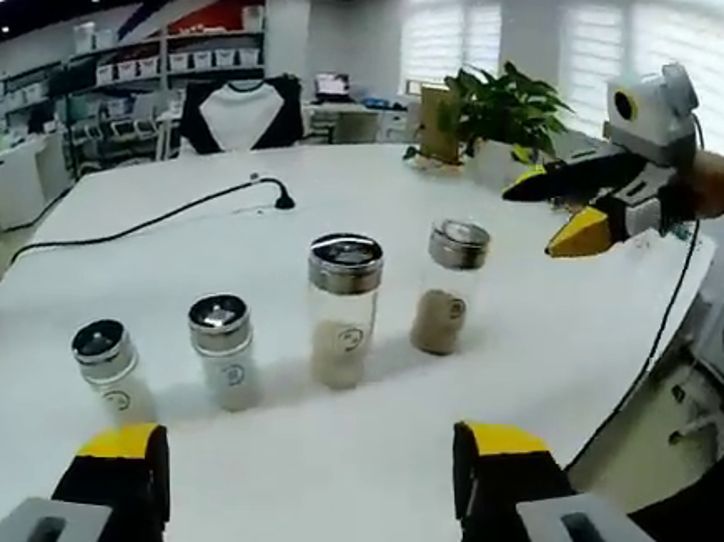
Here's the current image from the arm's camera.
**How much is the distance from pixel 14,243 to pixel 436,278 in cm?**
342.0 centimeters

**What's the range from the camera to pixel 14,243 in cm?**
188.4 centimeters

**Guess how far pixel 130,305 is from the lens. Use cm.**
35.2 centimeters

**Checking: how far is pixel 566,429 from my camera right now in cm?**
26.2 centimeters

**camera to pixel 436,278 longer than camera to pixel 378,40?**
no

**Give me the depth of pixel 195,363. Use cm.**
29.6 centimeters

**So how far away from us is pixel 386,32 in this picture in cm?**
388.7 centimeters

